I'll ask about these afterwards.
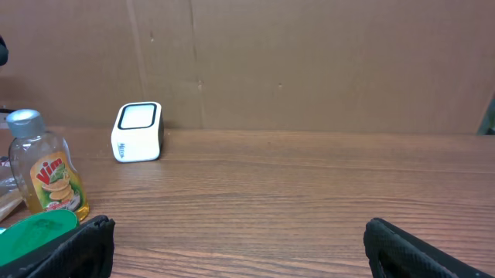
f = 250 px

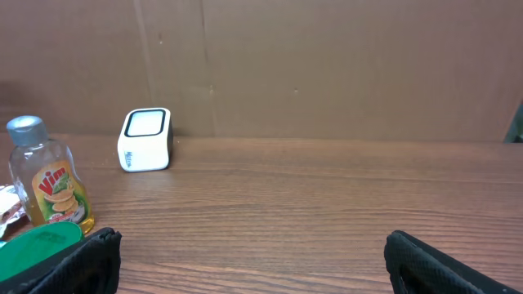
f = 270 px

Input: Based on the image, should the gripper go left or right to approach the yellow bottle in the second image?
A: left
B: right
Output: A
